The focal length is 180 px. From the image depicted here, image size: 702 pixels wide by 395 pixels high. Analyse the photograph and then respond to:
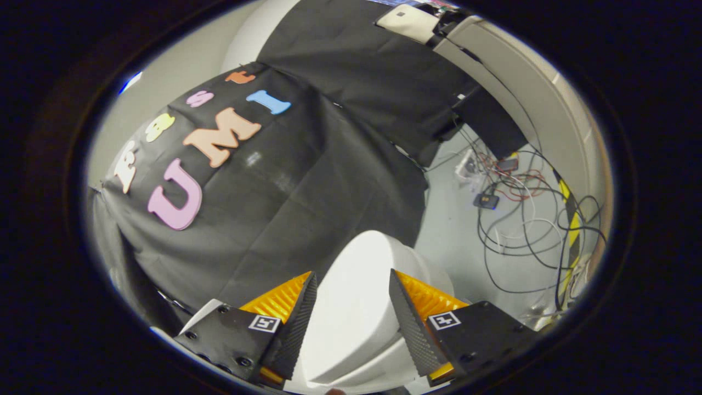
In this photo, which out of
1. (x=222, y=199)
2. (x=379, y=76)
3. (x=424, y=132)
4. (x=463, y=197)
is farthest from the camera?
(x=424, y=132)

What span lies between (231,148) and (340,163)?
56.1 centimetres

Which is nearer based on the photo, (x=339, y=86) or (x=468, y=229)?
(x=468, y=229)

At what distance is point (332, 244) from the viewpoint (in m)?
0.752

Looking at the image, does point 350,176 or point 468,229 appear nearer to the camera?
point 468,229

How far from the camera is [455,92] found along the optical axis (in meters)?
0.793

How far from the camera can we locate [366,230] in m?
0.843

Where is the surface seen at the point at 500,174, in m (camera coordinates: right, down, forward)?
(0.598, -0.145, 0.557)

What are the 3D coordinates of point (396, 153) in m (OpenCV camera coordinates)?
(0.261, -0.373, 1.090)

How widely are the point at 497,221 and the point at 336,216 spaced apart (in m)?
0.666

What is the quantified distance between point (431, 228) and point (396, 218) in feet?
0.649

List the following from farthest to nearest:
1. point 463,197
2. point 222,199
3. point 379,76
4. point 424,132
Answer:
point 424,132 > point 379,76 > point 463,197 > point 222,199

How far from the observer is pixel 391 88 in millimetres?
895

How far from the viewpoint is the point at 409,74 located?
0.799 m

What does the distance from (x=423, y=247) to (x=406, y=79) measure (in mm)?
1134

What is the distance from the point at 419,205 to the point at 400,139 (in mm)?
515

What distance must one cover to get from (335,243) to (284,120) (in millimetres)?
781

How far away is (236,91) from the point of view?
2.350ft

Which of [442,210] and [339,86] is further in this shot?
[339,86]

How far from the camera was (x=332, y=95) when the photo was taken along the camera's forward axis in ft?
3.322

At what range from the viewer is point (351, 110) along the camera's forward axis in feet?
3.391

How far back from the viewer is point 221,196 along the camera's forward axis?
1.944 ft

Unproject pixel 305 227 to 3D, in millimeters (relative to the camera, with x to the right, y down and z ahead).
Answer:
(-211, 112, 729)
